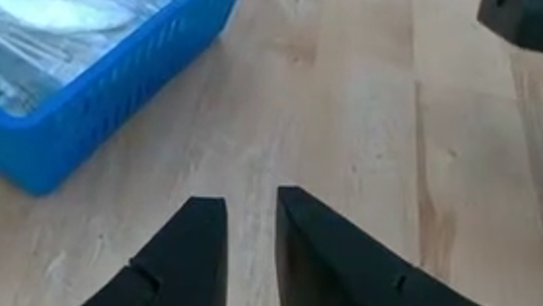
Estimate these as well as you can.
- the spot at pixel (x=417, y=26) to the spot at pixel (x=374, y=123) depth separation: 50mm
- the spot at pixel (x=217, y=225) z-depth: 90mm
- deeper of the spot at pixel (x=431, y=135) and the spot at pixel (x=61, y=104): The spot at pixel (x=431, y=135)
